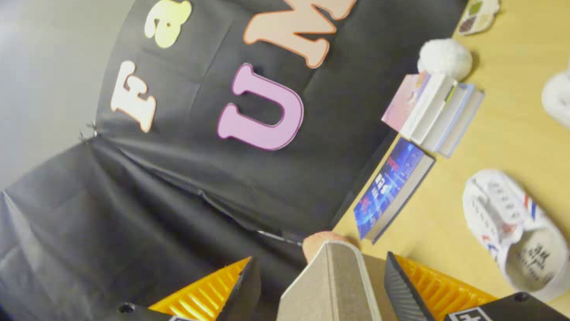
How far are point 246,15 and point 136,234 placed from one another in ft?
3.49

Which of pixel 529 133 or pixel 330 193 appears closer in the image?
pixel 529 133

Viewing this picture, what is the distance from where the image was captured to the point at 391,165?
2.075ft

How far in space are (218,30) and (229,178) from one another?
68.9 centimetres

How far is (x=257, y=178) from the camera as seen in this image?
1046 mm

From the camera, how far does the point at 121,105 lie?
3.462 feet

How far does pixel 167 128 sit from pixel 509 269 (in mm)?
1202

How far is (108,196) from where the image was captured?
3.153 ft

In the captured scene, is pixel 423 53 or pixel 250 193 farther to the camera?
pixel 250 193

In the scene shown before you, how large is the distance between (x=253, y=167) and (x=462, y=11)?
1.09 metres

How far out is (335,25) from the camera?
0.76 m

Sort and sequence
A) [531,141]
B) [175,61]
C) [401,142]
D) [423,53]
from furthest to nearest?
1. [175,61]
2. [401,142]
3. [423,53]
4. [531,141]

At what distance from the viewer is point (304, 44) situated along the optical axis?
31.96 inches

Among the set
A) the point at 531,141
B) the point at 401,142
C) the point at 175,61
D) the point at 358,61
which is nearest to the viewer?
the point at 531,141

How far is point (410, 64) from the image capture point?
75.9 centimetres

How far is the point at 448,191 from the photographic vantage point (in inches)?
16.09

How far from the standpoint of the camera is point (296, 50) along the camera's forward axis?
827mm

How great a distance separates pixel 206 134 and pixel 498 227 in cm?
101.4

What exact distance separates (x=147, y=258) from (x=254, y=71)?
0.91 meters

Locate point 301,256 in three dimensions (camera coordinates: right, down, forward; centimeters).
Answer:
(5.8, 45.9, 99.9)

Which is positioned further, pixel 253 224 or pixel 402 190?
pixel 253 224

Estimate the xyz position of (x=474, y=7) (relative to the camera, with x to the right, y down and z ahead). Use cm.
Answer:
(60.3, -60.0, 52.1)

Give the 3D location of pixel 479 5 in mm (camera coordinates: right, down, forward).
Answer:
(594, -583, 487)
